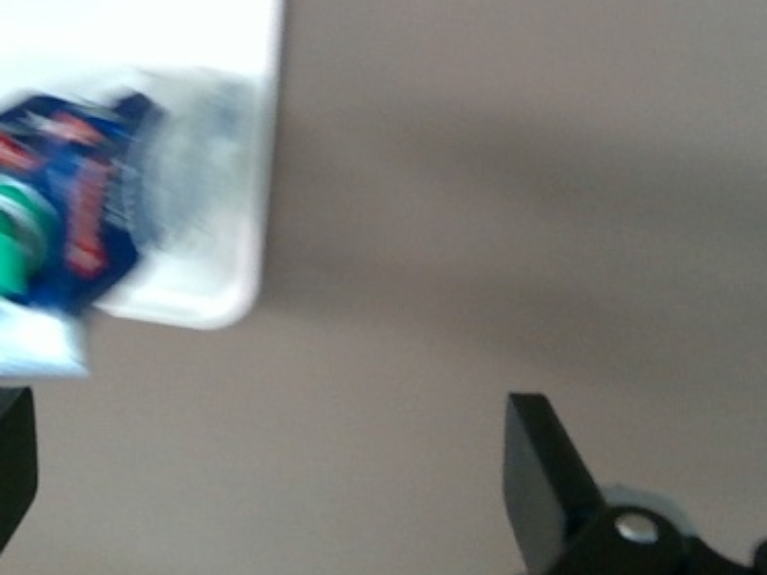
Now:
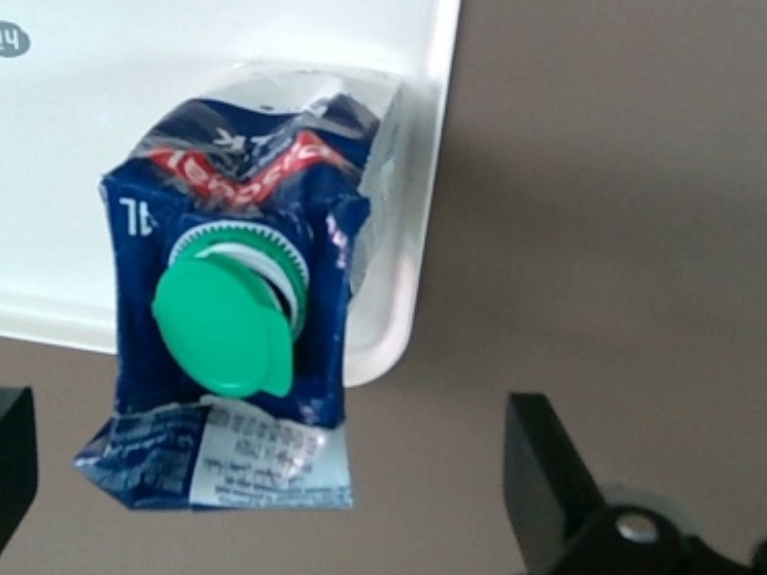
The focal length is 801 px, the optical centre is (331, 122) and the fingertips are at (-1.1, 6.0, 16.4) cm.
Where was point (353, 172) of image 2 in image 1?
[106, 147]
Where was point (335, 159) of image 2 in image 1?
[93, 138]
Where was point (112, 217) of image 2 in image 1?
out of view
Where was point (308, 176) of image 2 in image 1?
[63, 150]
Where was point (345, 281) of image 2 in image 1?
[95, 223]
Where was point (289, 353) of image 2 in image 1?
[27, 271]
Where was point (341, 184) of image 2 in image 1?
[83, 155]
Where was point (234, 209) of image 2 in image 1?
[14, 173]
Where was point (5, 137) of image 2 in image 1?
out of view
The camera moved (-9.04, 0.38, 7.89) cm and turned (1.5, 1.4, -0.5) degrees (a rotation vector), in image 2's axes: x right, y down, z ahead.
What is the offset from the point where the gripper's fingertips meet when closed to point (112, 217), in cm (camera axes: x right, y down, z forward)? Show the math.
In image 1: out of view, so can't triangulate
Depth ≈ 17.2 cm
Right of the camera = (x - centre x) · depth / focal length = (112 - 331) · 17.2 / 801 = -4.7 cm
Down from the camera = (y - centre y) · depth / focal length = (217 - 122) · 17.2 / 801 = 2.0 cm
Offset = (right, down, depth) - fingertips = (-4.7, 2.0, 17.2) - (-1.1, 6.0, 16.4) = (-3.6, -4.0, 0.8) cm
Is that point where the fingertips would close? no
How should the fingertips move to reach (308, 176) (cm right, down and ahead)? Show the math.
In image 1: (63, 150)
Lens distortion: small
Without the rotation = (63, 150) rotated by (-1.5, -1.4, 0.5) degrees = (40, 169)
Parallax in x = 40 - 308 = -268 px
Pixels from centre = 40 - 331 = -291 px
Depth = (focal length · move right - pixels from centre · move ahead) / parallax = (801 · (-9.04) - (-291) · 7.89) / (-268) = (-7241.04 - (-2295.99)) / (-268) = -4945.05 / (-268) = 18.5 cm
Right of the camera = (x - centre x) · depth / focal length = (308 - 331) · 18.5 / 801 = -0.5 cm
Down from the camera = (y - centre y) · depth / focal length = (176 - 122) · 18.5 / 801 = 1.2 cm
Offset = (right, down, depth) - fingertips = (-0.5, 1.2, 18.5) - (-1.1, 6.0, 16.4) = (0.6, -4.8, 2.1) cm
Is that point where the fingertips would close? no
